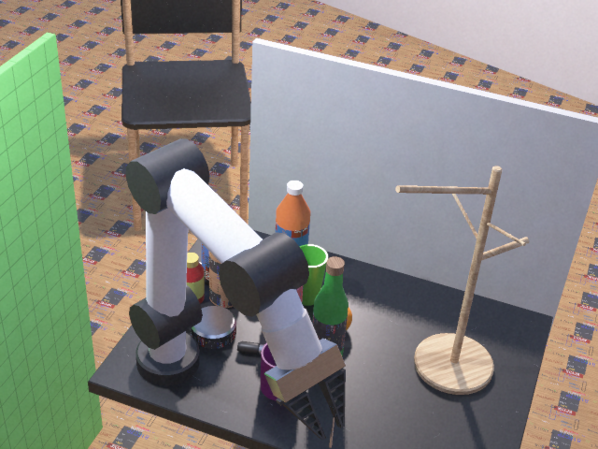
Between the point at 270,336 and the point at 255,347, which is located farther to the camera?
the point at 255,347

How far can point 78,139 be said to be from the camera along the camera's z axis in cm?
379.1

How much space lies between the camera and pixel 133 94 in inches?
126.35

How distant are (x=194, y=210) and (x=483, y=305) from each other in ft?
2.446

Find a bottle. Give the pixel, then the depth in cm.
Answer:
(332, 305), 158.8 cm

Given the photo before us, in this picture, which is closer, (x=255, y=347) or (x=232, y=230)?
(x=232, y=230)

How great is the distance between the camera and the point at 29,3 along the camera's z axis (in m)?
4.732

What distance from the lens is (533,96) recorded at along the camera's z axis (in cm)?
426.0

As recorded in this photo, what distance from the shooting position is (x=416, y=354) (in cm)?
170.3

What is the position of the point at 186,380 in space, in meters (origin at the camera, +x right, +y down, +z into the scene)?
(-0.198, 0.273, 1.638)

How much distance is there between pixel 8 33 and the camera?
4.471 meters

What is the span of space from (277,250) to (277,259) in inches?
0.58

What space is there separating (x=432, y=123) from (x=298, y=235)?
382 mm

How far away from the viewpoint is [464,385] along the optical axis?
1650 millimetres

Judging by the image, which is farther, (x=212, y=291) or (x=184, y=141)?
(x=212, y=291)

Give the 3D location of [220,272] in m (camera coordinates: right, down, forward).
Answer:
(-0.107, 0.066, 1.282)

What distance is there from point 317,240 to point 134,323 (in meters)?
0.726

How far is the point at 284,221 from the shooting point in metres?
1.781

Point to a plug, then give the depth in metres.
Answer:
(249, 348), 1.687 metres
